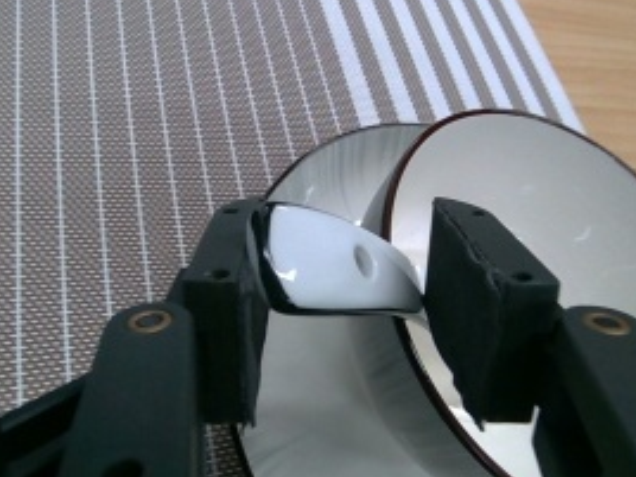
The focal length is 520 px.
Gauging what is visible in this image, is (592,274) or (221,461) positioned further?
(592,274)

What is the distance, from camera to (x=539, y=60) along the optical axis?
0.318m

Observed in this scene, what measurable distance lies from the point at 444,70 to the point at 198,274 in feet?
0.791

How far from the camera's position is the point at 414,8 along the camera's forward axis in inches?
11.70

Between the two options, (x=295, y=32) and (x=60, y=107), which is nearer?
(x=60, y=107)

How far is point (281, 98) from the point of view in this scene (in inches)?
9.04

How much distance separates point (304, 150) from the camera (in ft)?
0.723

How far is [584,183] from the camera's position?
0.551 feet

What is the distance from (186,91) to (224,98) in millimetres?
16

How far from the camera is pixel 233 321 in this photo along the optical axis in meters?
0.077

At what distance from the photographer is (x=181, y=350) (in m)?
0.067

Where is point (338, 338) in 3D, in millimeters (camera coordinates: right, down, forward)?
(7, 35, 178)

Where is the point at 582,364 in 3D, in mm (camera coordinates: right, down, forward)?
(34, 16, 66)

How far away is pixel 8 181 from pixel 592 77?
0.333 metres

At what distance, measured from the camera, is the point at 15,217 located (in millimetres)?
166

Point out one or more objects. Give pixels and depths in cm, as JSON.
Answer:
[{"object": "spoon handle", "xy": [335, 276], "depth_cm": 9.3}, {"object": "bowl", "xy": [573, 238], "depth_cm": 17.6}]

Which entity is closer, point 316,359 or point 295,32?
point 316,359

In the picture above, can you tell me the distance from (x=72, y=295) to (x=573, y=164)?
16.5 cm
